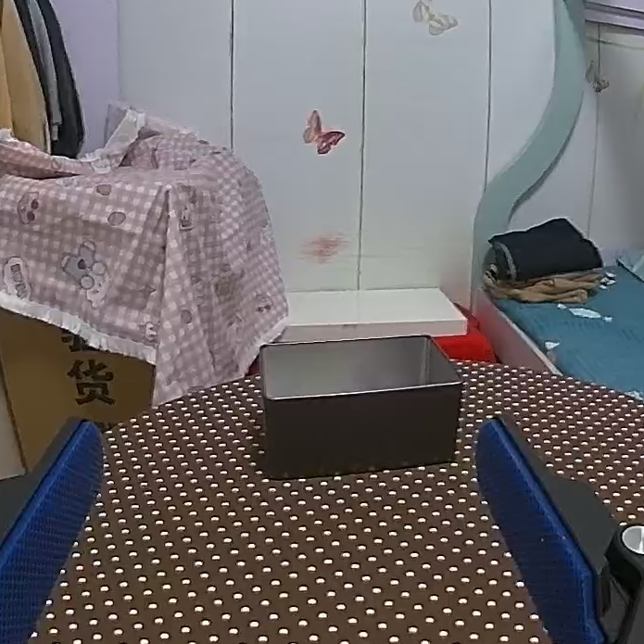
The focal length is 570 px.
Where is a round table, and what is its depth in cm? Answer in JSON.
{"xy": [310, 616], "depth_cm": 27.1}
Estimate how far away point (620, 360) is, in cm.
116.9
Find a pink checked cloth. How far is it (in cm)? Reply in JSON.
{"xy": [125, 227], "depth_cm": 100.3}
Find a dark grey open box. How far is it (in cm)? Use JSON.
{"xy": [359, 408], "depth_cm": 38.8}
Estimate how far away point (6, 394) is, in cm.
116.8
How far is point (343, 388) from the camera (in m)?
0.488
